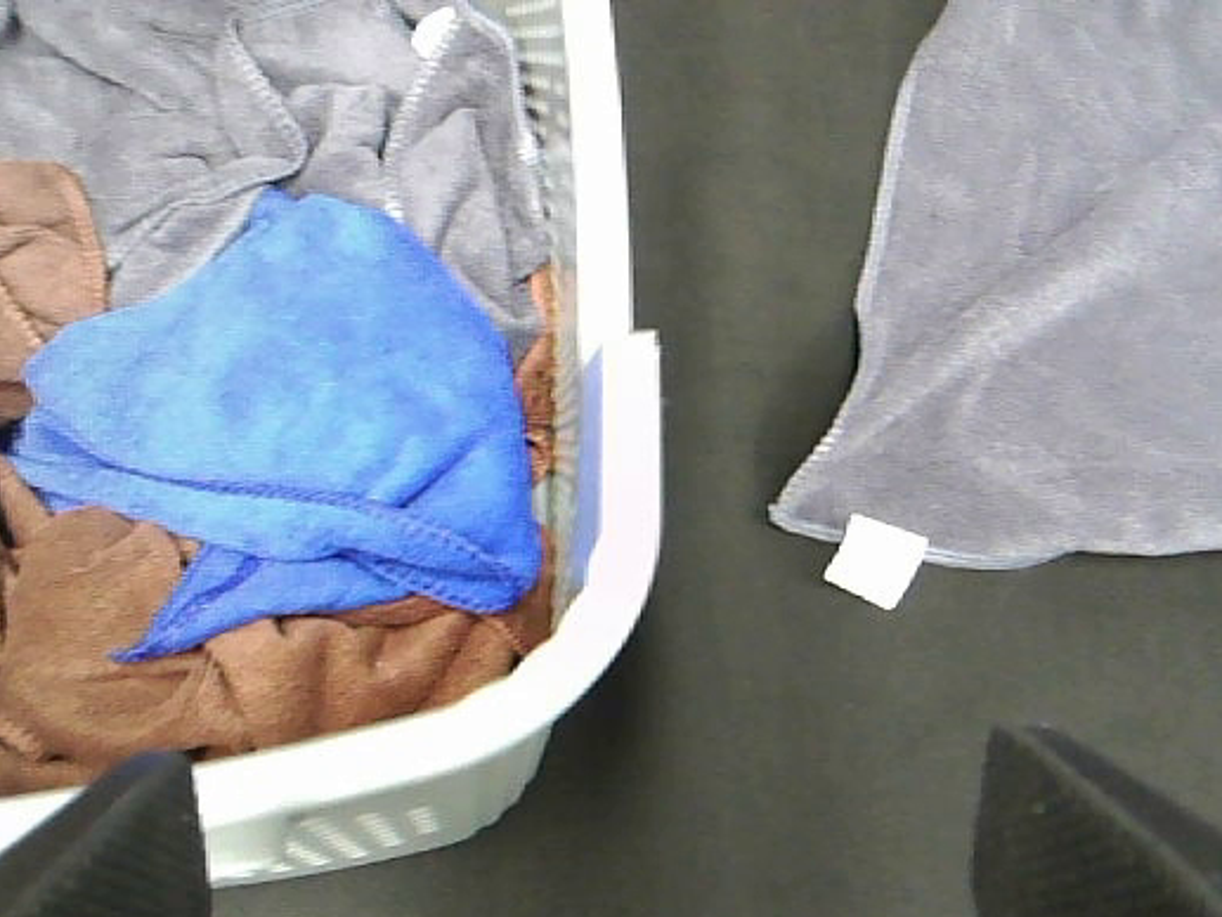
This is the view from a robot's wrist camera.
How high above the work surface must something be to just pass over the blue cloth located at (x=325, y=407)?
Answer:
It reaches 2.5 inches.
